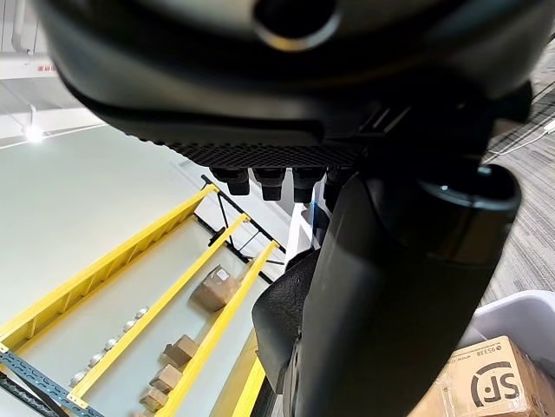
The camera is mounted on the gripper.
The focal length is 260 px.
**I'd like to know the distance between the spot at x=354, y=260 and the spot at x=428, y=348.
(A) 6.3 centimeters
(B) 3.0 centimeters**
(B) 3.0 centimeters

**I'd like to know the distance between the spot at x=213, y=162 and the spot at x=368, y=274.
(A) 5.7 centimeters
(B) 11.9 centimeters
(C) 2.8 centimeters**
(A) 5.7 centimeters

**I'd like to know the distance between the spot at x=315, y=396 and the spot at x=329, y=308.
(A) 4.6 centimeters
(B) 3.0 centimeters**
(B) 3.0 centimeters

**What's the depth to the spot at x=213, y=162?
(A) 8.4 centimeters
(B) 12.3 centimeters**
(A) 8.4 centimeters

